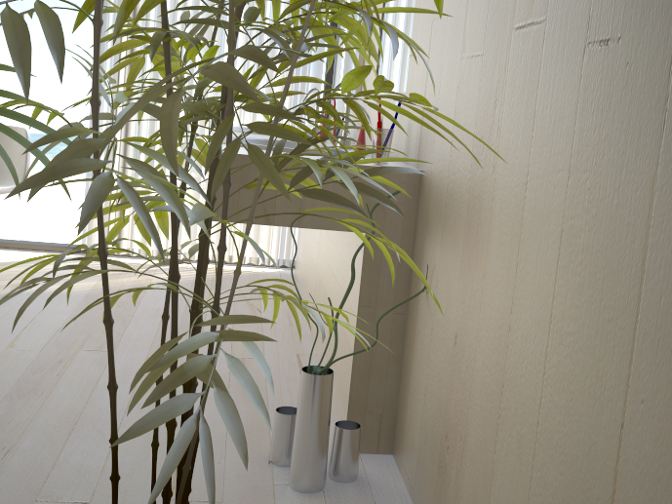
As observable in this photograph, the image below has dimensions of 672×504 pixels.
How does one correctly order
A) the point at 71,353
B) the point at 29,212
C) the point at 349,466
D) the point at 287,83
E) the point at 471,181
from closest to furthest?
the point at 287,83 → the point at 471,181 → the point at 349,466 → the point at 71,353 → the point at 29,212

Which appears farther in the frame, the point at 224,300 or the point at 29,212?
the point at 29,212

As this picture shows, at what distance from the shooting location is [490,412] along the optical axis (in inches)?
60.1

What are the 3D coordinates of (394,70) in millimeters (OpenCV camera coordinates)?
(192, -597, 2808)

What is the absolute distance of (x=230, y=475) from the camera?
2.15 m

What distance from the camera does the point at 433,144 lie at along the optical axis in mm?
2130

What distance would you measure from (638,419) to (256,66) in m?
3.91

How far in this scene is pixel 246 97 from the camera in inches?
45.3

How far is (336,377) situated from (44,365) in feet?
3.18

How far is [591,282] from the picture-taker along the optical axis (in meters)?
1.13

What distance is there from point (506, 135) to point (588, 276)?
467 millimetres

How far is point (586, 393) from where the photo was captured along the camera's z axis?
1121 mm

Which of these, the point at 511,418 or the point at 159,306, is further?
the point at 159,306

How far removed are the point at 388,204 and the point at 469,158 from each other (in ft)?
2.48

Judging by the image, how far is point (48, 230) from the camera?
14.7 m

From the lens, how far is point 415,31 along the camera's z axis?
2.48 meters

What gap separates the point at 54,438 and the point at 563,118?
1621mm

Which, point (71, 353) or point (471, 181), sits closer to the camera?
point (471, 181)

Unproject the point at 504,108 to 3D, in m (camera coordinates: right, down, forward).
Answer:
(0.31, -0.26, 1.56)

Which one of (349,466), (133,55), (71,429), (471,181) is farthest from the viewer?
(71,429)

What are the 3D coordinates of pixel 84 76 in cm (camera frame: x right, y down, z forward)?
(-417, -292, 1440)

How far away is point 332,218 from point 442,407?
2.72 ft

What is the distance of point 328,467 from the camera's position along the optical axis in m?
2.25
